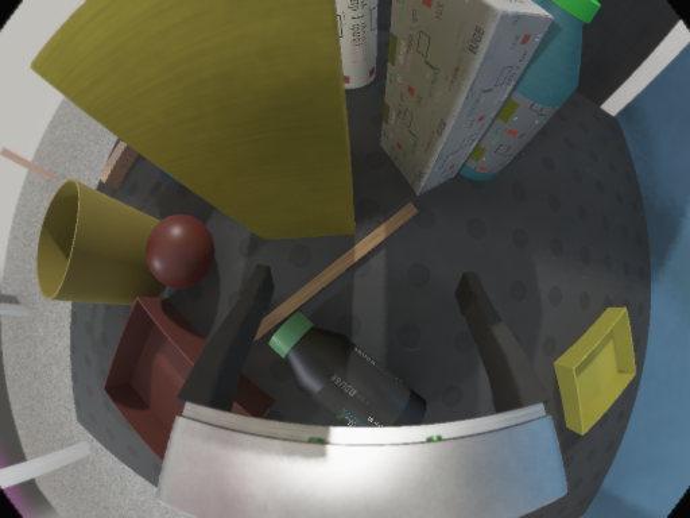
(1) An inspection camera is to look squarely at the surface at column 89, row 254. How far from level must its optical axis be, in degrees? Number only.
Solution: 0
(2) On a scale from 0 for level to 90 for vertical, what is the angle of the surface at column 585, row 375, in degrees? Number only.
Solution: 0
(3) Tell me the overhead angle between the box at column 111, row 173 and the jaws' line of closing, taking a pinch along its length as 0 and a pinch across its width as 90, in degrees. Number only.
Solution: 63
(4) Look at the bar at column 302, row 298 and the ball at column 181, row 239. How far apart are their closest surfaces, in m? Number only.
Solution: 0.052
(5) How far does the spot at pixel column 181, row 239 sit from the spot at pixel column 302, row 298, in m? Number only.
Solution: 0.095
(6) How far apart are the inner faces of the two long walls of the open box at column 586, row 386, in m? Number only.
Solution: 0.080
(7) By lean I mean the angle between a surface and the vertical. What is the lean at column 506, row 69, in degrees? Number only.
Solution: 0
